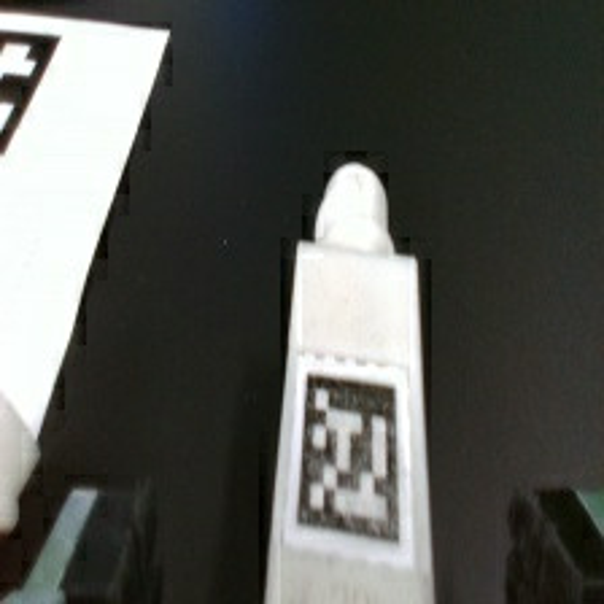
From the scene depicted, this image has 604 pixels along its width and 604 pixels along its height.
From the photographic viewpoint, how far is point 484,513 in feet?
0.38

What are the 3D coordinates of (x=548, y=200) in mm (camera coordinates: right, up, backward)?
(91, 20, -161)

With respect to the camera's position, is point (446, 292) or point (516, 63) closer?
point (446, 292)

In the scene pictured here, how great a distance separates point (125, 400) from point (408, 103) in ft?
0.42

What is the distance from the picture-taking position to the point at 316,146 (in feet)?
0.56

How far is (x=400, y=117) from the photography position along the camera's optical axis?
0.18m

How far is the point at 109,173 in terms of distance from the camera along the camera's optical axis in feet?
0.54

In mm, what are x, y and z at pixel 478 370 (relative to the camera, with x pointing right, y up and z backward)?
(53, -13, -132)

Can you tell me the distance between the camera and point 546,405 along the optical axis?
0.419ft

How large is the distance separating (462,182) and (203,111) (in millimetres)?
106

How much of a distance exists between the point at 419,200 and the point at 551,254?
0.152 ft

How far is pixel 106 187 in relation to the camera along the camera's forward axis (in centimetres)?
16.2

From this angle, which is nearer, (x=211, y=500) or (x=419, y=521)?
(x=419, y=521)

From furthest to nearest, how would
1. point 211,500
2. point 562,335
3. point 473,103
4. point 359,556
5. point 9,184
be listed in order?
point 473,103, point 9,184, point 562,335, point 211,500, point 359,556

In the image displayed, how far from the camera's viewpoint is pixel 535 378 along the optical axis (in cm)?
13.1

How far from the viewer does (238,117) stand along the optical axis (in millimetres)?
179

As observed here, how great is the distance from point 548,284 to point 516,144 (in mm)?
43

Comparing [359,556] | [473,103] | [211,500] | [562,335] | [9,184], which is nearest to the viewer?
[359,556]

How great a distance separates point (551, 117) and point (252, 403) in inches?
5.67

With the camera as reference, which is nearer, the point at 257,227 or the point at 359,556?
the point at 359,556

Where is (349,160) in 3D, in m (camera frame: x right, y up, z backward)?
(0.017, 0.031, -0.169)

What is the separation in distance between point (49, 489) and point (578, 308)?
16.5 centimetres

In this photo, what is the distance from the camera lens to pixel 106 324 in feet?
0.45
